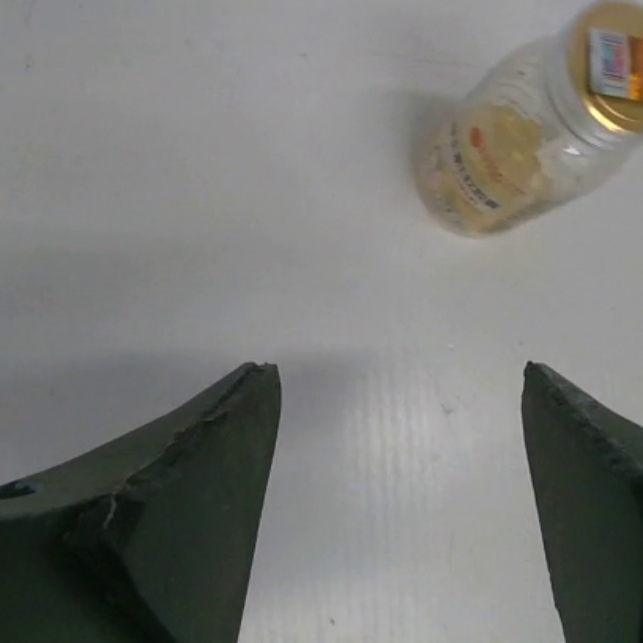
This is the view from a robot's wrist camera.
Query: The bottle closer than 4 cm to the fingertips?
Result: no
